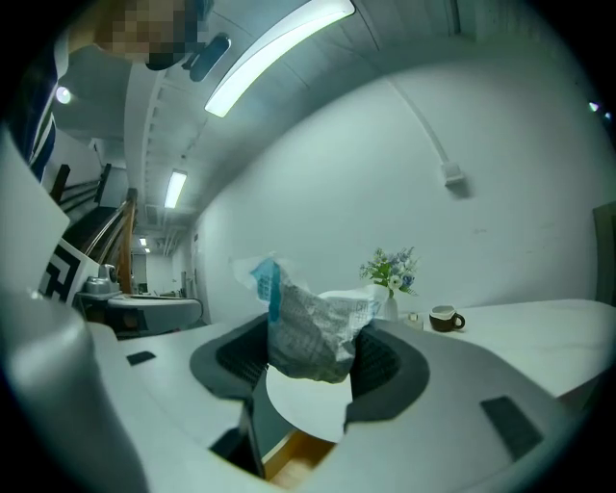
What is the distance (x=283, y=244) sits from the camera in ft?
3.371

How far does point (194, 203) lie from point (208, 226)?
0.966 metres

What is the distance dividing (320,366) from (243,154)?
6.411 ft

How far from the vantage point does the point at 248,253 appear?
1293 millimetres

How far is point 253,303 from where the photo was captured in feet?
4.075

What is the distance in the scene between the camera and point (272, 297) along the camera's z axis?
0.257 feet

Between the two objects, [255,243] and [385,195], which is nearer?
[385,195]

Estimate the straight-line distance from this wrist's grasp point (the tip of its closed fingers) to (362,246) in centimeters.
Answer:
66.7

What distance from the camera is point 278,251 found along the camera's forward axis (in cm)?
105.4

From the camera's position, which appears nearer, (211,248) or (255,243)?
(255,243)

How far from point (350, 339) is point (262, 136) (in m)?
1.778

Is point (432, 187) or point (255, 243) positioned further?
point (255, 243)

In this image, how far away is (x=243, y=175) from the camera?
143.2 centimetres

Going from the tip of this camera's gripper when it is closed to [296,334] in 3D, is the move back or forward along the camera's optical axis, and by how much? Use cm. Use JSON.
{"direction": "back", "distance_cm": 3.4}

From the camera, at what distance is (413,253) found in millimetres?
570

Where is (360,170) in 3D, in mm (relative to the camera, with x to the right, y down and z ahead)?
(287, -404, 718)

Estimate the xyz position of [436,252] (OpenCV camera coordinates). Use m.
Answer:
(0.557, 0.034, 0.509)

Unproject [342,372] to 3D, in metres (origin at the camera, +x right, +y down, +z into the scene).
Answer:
(0.020, 0.074, 0.067)

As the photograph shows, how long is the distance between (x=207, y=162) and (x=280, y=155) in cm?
133.5

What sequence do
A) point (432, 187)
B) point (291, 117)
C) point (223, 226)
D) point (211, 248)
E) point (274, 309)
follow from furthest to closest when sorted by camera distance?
point (211, 248)
point (223, 226)
point (291, 117)
point (432, 187)
point (274, 309)

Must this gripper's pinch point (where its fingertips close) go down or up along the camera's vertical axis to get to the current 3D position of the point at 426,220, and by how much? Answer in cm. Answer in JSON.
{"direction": "up", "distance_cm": 16.3}

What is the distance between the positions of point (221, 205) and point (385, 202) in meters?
1.908

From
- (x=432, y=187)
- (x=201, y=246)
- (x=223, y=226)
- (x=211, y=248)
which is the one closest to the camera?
(x=432, y=187)

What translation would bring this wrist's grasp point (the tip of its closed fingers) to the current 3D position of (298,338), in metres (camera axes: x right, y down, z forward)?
(0.002, -0.001, -0.034)

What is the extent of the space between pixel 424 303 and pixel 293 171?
1129 mm

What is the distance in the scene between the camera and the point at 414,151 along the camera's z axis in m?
0.551

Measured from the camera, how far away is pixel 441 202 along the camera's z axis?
0.495 metres
